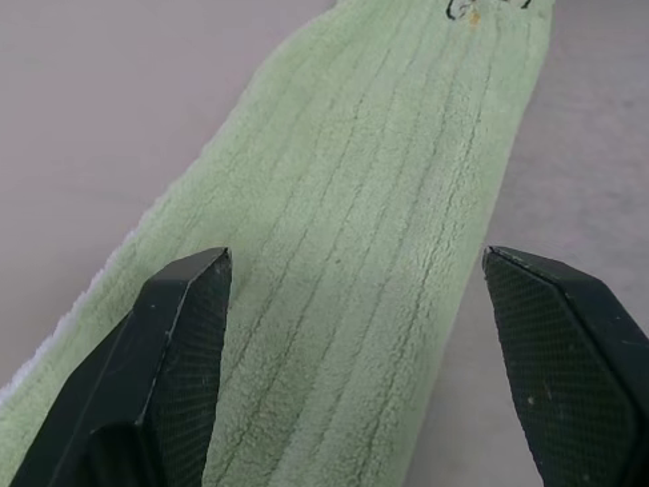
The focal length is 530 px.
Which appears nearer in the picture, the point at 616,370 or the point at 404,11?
the point at 616,370

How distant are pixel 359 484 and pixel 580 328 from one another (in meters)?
0.060

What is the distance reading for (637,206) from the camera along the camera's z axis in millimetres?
191

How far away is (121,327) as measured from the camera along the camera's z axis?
6.9cm

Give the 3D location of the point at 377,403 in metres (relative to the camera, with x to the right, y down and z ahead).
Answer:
(0.012, 0.036, 0.120)

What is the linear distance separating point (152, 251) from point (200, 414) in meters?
0.081

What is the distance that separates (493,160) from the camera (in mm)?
185

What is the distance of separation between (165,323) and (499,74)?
182mm

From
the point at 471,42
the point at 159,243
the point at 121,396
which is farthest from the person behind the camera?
the point at 471,42

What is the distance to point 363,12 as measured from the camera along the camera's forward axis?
23.7 centimetres

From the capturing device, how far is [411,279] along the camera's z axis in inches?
5.77

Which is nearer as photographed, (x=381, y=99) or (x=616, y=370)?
(x=616, y=370)

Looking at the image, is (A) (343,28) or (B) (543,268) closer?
(B) (543,268)

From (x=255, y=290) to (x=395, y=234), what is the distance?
46 mm

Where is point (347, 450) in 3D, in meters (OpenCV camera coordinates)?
(0.005, 0.045, 0.115)

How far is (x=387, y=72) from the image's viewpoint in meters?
0.214

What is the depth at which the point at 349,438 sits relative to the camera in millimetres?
116

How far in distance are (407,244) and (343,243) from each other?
0.019 metres

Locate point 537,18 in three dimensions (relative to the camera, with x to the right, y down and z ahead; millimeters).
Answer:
(92, -98, 224)

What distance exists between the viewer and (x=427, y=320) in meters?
0.138

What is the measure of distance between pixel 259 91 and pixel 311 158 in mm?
36

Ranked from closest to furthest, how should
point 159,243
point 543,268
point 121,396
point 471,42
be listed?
point 121,396 < point 543,268 < point 159,243 < point 471,42

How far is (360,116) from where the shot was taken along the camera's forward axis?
0.195 metres
